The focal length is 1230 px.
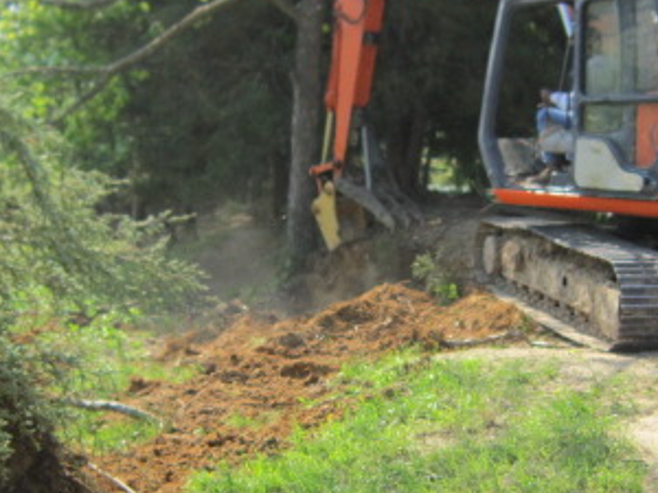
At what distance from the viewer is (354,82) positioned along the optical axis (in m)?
13.5

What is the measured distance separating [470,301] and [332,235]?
3718 millimetres

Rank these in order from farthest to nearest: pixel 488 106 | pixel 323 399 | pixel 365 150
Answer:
pixel 365 150
pixel 488 106
pixel 323 399

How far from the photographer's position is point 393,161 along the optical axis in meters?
16.9

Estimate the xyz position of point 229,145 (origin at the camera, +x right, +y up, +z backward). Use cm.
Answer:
(-139, 140, -1715)

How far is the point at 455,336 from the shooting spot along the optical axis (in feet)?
31.7

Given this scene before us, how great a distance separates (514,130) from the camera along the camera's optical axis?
1625cm

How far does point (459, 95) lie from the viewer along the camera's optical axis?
53.0 feet

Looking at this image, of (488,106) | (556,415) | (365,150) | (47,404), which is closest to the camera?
(47,404)

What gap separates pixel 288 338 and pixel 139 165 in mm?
8295

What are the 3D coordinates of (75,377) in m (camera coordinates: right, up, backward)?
(-1.29, -0.67, -6.25)

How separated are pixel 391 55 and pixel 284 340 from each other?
6936mm

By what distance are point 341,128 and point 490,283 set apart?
309 cm

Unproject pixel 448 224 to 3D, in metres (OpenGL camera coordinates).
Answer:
(1.32, 0.24, -13.52)

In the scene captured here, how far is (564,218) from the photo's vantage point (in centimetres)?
1128

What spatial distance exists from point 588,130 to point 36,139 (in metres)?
5.12

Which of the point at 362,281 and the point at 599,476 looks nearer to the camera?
the point at 599,476

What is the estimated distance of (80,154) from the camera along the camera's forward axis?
17.6 m

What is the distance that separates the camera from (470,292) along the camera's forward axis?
11.4 metres

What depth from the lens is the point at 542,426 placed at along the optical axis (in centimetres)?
671

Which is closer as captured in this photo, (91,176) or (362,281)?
(91,176)

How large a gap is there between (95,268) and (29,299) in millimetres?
435

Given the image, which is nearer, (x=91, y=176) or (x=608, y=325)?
(x=91, y=176)
